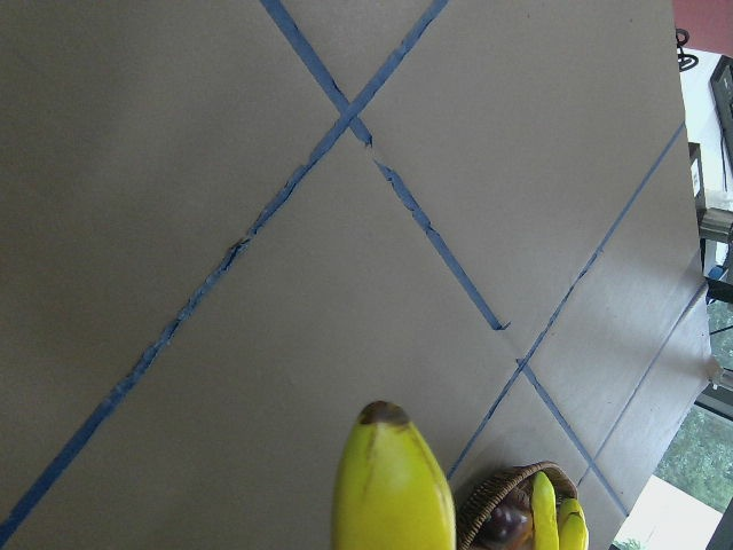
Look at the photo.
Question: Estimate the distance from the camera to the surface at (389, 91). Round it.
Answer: 37 cm.

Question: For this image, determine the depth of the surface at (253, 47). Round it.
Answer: 30 cm.

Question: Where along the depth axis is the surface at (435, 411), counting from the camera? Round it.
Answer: 53 cm.

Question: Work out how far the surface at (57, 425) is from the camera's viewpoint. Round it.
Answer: 29 cm.

